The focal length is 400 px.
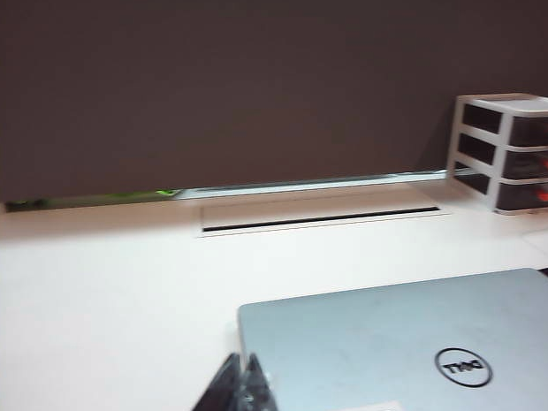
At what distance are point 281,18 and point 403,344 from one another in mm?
486

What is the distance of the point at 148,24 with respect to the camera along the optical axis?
0.58 metres

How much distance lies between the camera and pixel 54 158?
0.63 meters

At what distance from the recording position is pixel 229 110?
0.64m

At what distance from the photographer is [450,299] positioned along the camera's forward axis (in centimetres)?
37.9

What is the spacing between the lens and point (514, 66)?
0.69 m

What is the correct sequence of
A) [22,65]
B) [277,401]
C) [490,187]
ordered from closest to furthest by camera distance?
[277,401] → [22,65] → [490,187]

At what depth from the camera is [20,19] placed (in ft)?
1.80

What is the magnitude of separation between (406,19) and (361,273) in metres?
0.42

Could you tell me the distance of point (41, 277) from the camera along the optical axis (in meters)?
0.47

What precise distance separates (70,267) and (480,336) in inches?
17.53

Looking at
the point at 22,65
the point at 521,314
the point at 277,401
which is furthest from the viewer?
the point at 22,65

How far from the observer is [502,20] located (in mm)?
651

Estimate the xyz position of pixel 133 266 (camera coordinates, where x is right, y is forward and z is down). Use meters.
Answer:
(-0.168, 0.487, 0.074)

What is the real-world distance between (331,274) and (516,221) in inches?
12.59

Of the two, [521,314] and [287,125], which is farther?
[287,125]

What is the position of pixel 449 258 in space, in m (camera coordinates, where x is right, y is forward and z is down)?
(0.215, 0.490, 0.065)

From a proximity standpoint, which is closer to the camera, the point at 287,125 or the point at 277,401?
the point at 277,401

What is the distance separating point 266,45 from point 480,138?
367 millimetres

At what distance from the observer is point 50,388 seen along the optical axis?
31.7 centimetres

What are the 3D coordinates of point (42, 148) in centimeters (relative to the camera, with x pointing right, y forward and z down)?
(-35.3, 62.6, -8.7)

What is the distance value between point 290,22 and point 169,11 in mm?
174

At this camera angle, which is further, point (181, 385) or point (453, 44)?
point (453, 44)
